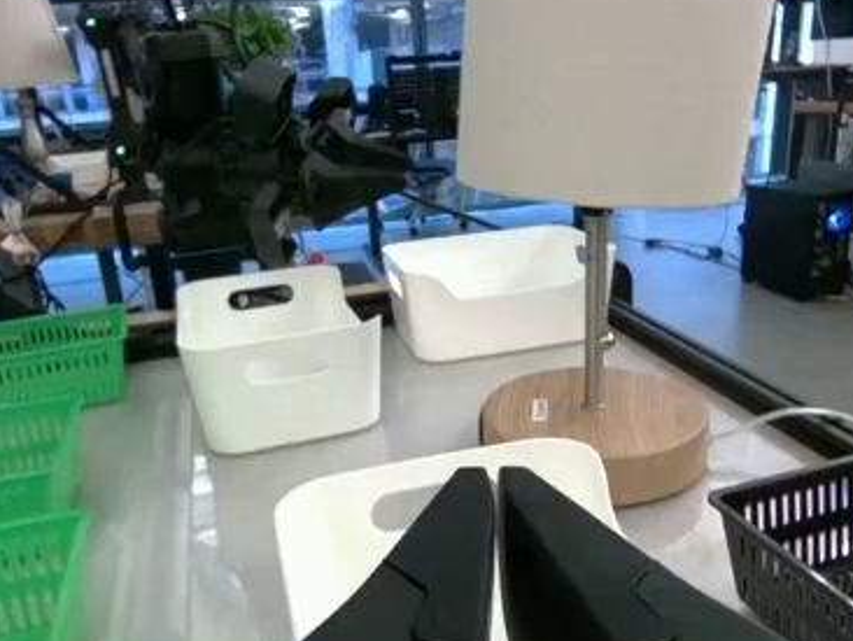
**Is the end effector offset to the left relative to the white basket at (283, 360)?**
No

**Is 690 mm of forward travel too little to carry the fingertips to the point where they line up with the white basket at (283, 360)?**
No

